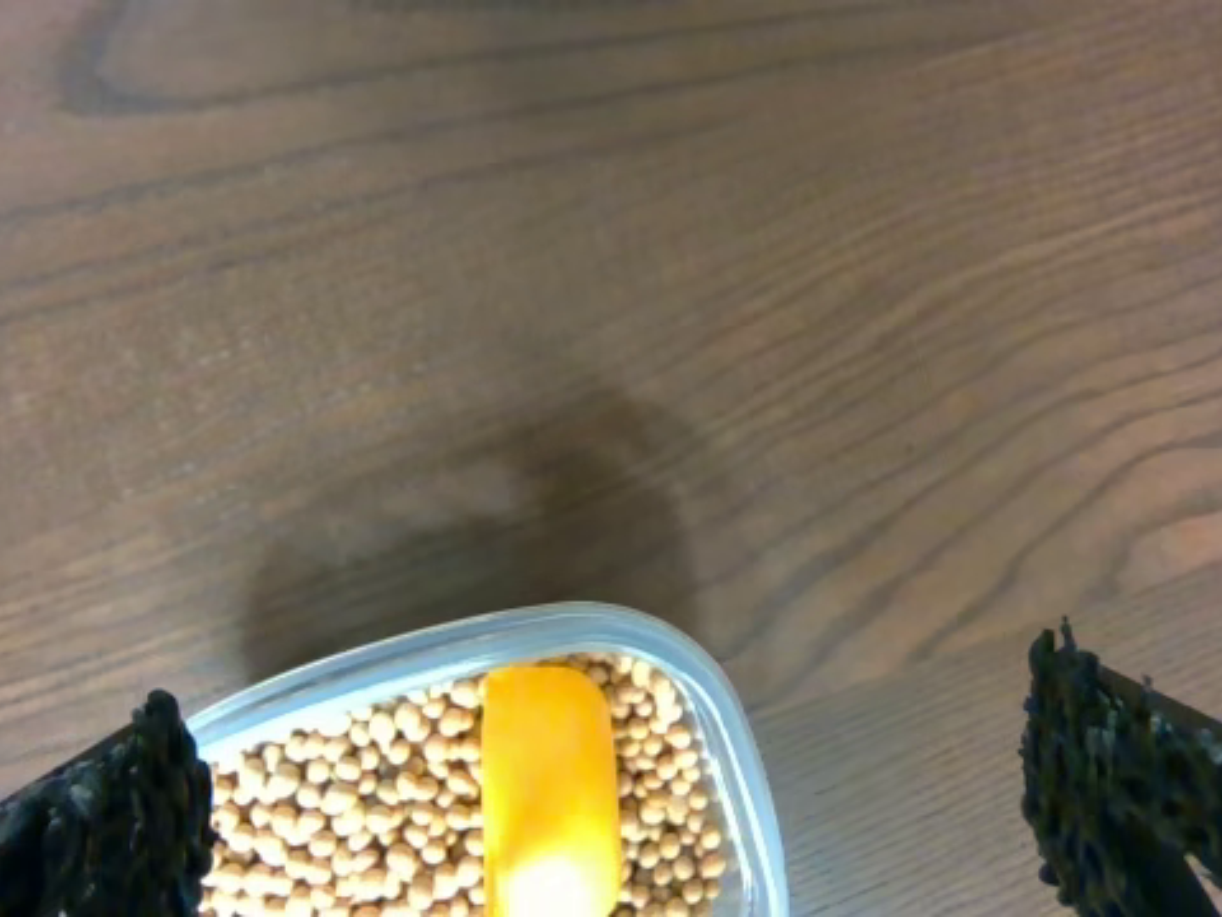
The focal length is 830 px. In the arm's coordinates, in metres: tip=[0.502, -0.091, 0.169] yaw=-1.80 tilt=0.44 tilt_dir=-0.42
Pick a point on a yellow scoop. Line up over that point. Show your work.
Yellow scoop: pixel (548, 722)
Where the gripper would land: (545, 596)
Gap right in the image ≈ 0.000 m
Gap up in the image ≈ -0.027 m
Image right, in the arm's axes = (cos(yaw), sin(yaw)) = (cos(-1.80), sin(-1.80)) = (-0.227, -0.974)
Image up, in the arm's axes = (-sin(yaw), cos(yaw)) = (0.974, -0.227)
Move = gap right × image right + gap up × image up = 0.000 × (-0.227, -0.974) + (-0.027) × (0.974, -0.227) = (-0.026, 0.006) m
Target = tip + move = (0.502, -0.091) + (-0.026, 0.006) = (0.476, -0.085) m
Length of the move = √((-0.026)² + 0.006²) = 0.027 m
Lined up already (within 0.02 m)? 0.027 ≥ 0.02, so no
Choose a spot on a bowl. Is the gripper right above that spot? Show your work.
Bowl: pixel (372, 673)
Where the gripper would land: (545, 596)
Gap right in the image ≈ -0.042 m
Gap up in the image ≈ -0.019 m
Image right, in the arm's axes = (cos(yaw), sin(yaw)) = (cos(-1.80), sin(-1.80)) = (-0.227, -0.974)
Image up, in the arm's axes = (-sin(yaw), cos(yaw)) = (0.974, -0.227)
Move = gap right × image right + gap up × image up = -0.042 × (-0.227, -0.974) + (-0.019) × (0.974, -0.227) = (-0.009, 0.045) m
Target = tip + move = (0.502, -0.091) + (-0.009, 0.045) = (0.493, -0.046) m
Length of the move = √((-0.009)² + 0.045²) = 0.046 m
Lined up (within 0.02 m)? 0.046 ≥ 0.02, so no
